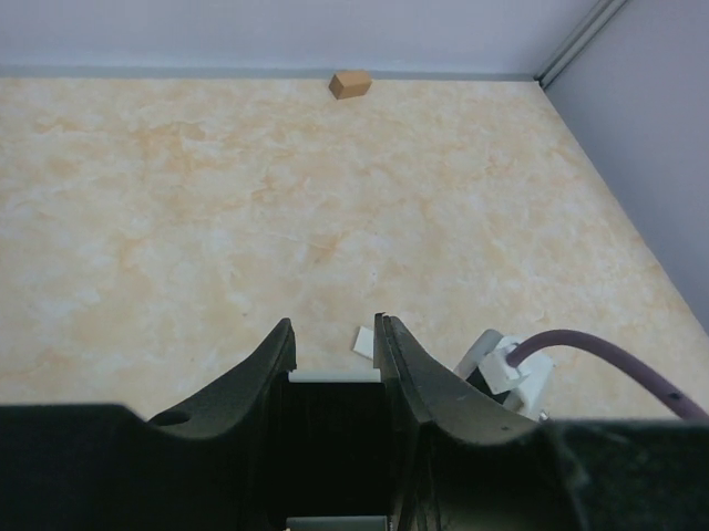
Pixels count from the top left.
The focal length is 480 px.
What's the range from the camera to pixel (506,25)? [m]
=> Around 0.757 m
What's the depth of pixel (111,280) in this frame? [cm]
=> Around 41.6 cm
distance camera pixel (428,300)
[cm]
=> Around 54.1 cm
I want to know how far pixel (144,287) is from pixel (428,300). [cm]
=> Around 29.6 cm
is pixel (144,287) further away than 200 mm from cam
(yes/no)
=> Yes
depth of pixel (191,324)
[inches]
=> Around 16.7 in
